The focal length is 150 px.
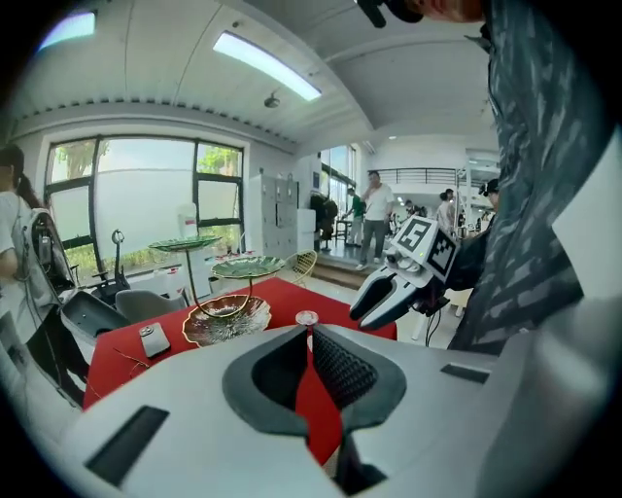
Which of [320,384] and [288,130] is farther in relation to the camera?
[288,130]

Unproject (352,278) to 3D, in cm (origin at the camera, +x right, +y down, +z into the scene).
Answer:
(73.1, 46.8, 242.0)

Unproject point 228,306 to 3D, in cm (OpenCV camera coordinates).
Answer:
(-27.3, 19.0, 44.8)

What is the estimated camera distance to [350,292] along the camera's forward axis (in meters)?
2.16

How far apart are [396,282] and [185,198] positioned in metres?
3.00

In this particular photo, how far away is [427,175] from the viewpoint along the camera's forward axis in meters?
5.23

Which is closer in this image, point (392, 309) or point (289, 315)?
point (392, 309)

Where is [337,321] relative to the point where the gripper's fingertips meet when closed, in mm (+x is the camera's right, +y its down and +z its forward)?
(82, 168, 323)

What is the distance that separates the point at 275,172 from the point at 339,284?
2.66 meters

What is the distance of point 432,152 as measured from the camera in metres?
4.60

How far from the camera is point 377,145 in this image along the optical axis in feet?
19.91

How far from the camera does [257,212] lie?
2.52 metres

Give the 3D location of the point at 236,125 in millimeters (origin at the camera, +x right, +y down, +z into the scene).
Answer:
(-1289, -2229, 1982)

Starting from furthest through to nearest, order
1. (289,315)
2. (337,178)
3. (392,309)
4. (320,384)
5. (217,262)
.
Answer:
(337,178), (217,262), (289,315), (320,384), (392,309)

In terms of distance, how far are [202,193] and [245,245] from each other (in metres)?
1.32

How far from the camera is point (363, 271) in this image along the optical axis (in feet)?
8.29

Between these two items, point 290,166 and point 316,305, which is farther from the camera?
point 290,166

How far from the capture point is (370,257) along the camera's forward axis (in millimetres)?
3165

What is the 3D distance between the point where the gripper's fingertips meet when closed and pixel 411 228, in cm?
20.6

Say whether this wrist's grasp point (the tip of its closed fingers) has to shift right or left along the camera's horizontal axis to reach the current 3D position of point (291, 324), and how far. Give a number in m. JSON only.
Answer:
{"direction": "left", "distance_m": 0.064}

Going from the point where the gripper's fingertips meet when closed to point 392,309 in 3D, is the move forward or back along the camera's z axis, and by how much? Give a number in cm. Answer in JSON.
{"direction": "forward", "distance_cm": 7.7}

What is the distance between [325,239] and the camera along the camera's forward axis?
4.14m

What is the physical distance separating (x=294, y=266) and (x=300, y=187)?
6.636 feet

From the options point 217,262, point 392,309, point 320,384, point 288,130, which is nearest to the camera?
point 392,309

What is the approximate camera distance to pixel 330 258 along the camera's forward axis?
10.535 feet

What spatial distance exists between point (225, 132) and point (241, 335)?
3.10 m

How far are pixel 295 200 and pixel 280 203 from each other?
41.4 cm
